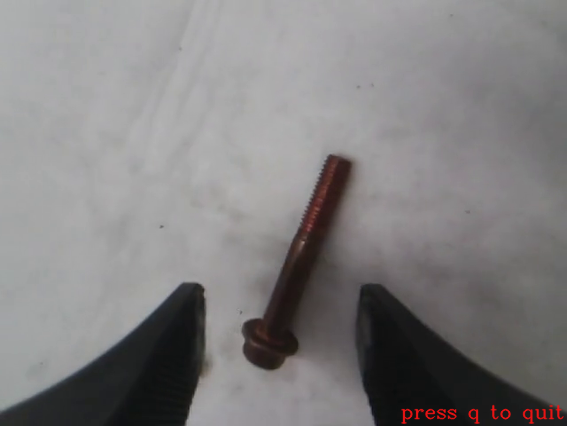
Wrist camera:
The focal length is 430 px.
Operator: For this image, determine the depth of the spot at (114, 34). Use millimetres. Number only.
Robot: 164
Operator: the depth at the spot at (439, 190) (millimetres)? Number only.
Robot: 140
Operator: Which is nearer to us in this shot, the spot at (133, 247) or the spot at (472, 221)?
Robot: spot at (472, 221)
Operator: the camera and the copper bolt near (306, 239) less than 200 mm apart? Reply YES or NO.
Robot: YES
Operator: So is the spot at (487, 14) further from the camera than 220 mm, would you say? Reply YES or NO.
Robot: NO
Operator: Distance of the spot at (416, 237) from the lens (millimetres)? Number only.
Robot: 143
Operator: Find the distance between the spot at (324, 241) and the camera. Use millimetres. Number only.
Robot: 151
